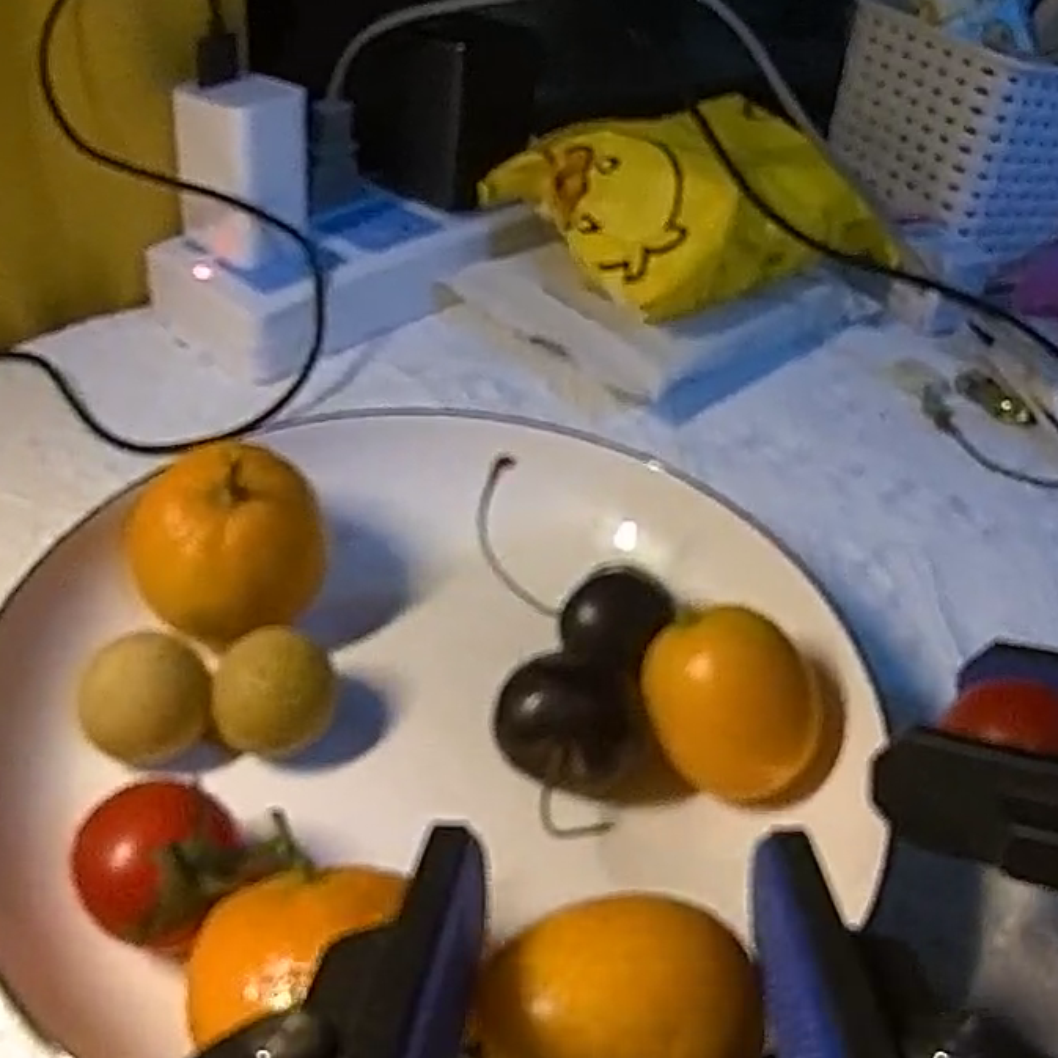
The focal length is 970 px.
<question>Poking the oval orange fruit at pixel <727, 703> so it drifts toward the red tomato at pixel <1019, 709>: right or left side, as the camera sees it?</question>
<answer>left</answer>
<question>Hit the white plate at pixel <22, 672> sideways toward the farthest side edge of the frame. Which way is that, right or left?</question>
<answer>right</answer>
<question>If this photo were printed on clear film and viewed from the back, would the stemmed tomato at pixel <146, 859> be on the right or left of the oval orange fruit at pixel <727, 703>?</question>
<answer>right</answer>
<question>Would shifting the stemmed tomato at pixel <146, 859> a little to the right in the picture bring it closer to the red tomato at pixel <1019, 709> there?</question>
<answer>yes</answer>
